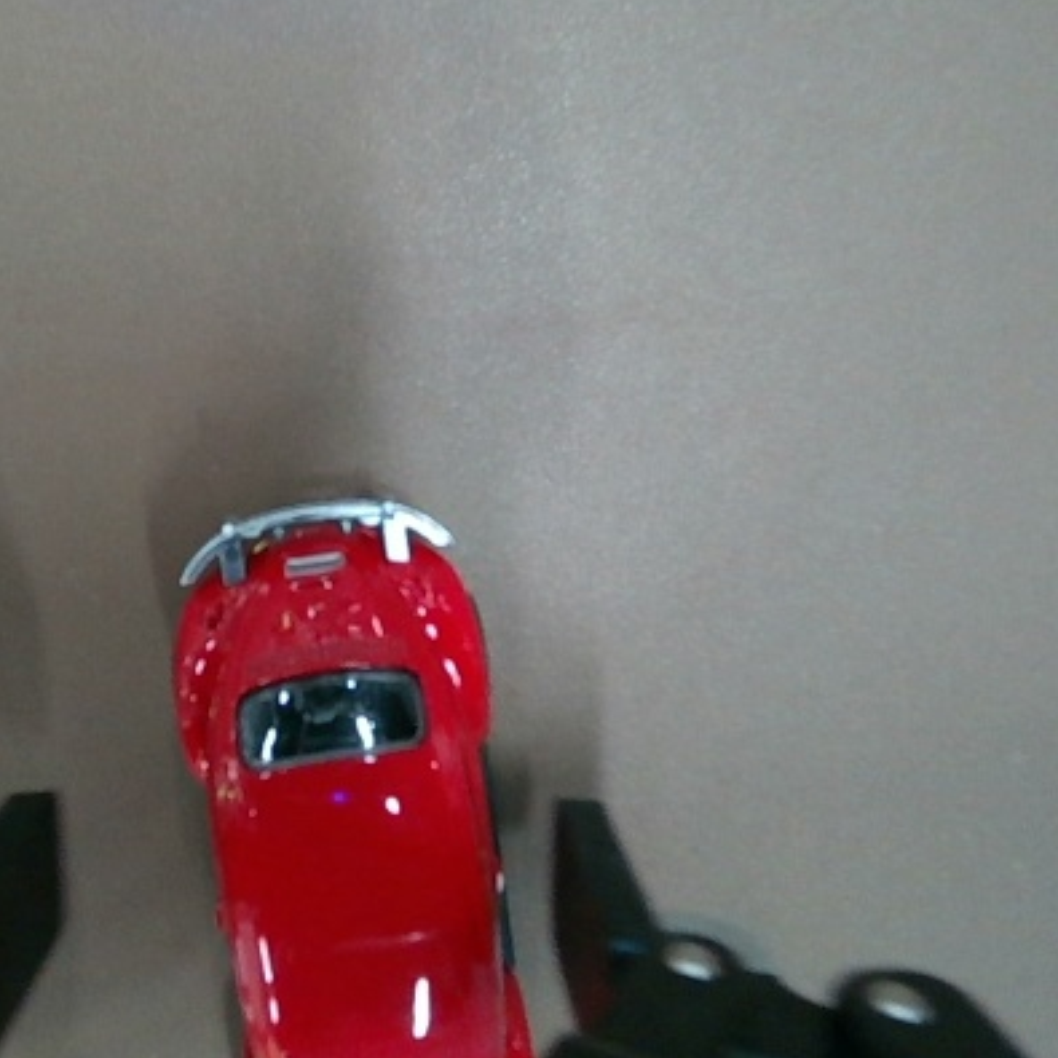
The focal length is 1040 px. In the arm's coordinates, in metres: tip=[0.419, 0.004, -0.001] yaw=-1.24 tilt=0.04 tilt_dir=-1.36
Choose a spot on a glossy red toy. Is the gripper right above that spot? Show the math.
Glossy red toy: pixel (346, 850)
Where the gripper would land: (316, 842)
Gap right in the image ≈ 0.005 m
Gap up in the image ≈ 0.014 m
Image right, in the arm's axes = (cos(yaw), sin(yaw)) = (cos(-1.24), sin(-1.24)) = (0.325, -0.946)
Image up, in the arm's axes = (-sin(yaw), cos(yaw)) = (0.946, 0.325)
Move = gap right × image right + gap up × image up = 0.005 × (0.325, -0.946) + 0.014 × (0.946, 0.325) = (0.015, 0.000) m
New position = tip + move = (0.419, 0.004) + (0.015, 0.000) = (0.434, 0.004) m
Distance to move = √(0.015² + 0.000²) = 0.015 m
Lined up (within 0.02 m)? 0.015 < 0.02, so yes
